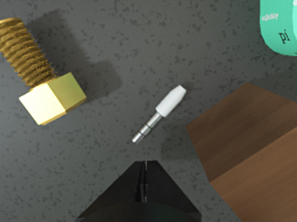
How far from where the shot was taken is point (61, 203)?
182 millimetres

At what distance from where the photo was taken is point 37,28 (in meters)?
0.139

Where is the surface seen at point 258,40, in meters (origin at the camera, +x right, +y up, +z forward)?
(0.074, 0.048, 0.140)

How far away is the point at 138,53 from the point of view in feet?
0.470

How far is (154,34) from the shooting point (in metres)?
0.139

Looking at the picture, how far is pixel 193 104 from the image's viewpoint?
0.505 feet

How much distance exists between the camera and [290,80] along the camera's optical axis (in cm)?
14.8

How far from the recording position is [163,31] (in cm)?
13.9

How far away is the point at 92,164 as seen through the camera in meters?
0.170
